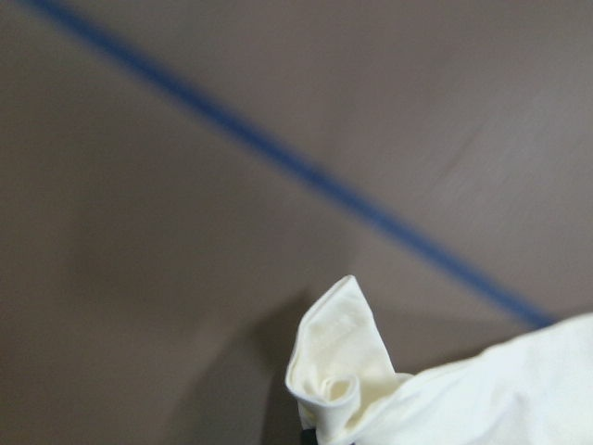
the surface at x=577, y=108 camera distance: 23.3 cm.
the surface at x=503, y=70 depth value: 22.9 cm.
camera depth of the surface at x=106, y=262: 19.1 cm.
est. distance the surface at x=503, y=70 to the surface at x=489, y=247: 9.5 cm.
